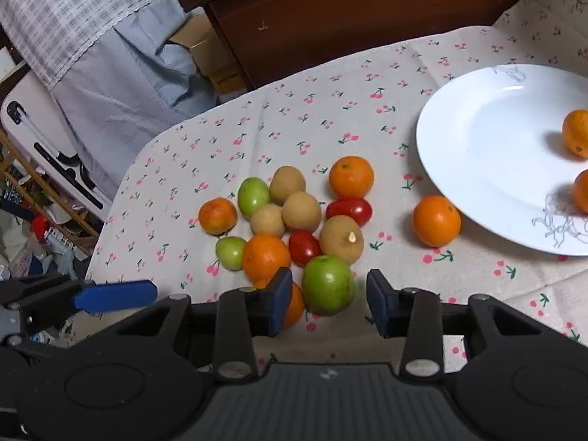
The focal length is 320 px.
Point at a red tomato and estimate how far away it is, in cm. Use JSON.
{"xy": [304, 246], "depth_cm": 19.9}
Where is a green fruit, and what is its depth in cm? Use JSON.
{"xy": [328, 284], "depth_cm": 16.5}
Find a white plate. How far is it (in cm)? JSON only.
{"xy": [493, 149], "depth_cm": 20.9}
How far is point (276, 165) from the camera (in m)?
0.283
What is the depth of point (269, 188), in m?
0.244
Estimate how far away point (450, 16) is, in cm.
34.2
